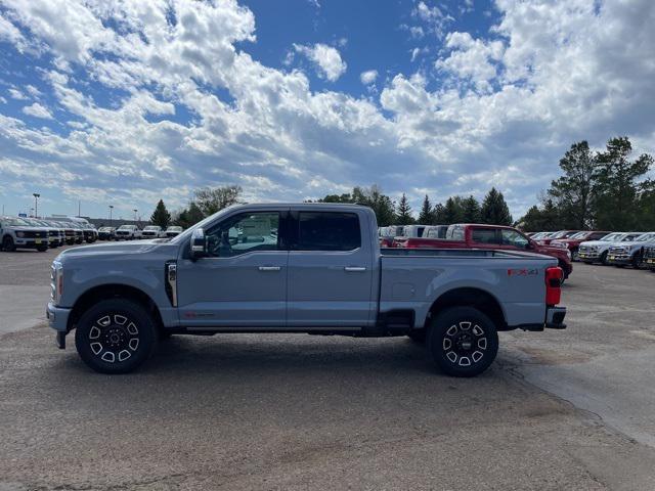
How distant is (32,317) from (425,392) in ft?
23.8

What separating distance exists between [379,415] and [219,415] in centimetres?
147

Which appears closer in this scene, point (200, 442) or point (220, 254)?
point (200, 442)

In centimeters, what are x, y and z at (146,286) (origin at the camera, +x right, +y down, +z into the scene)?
(-206, 47, 563)

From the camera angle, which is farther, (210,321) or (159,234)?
(159,234)

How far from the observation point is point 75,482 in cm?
334

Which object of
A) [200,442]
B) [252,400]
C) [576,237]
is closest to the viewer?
[200,442]

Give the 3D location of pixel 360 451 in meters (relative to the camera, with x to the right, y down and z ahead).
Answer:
(0.26, 1.61, 3.87)

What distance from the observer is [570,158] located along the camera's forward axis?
61438 millimetres

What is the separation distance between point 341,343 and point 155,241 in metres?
3.14

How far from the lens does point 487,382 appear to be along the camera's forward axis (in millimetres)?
5730

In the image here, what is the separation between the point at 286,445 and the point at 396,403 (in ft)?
4.66

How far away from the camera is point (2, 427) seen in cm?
416

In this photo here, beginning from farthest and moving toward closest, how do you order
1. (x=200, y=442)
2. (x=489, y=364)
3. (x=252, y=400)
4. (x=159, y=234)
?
(x=159, y=234)
(x=489, y=364)
(x=252, y=400)
(x=200, y=442)

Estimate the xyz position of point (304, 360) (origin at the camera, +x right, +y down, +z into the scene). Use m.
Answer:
(-0.30, 1.51, 6.49)

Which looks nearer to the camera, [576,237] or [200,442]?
[200,442]

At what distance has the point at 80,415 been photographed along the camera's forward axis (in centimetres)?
446

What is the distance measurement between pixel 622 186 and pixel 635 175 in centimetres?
171

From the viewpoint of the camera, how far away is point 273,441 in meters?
4.03

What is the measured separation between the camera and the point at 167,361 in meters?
6.27

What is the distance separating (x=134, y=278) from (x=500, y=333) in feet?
19.5

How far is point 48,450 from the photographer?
3.77 metres

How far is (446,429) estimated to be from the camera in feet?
14.2
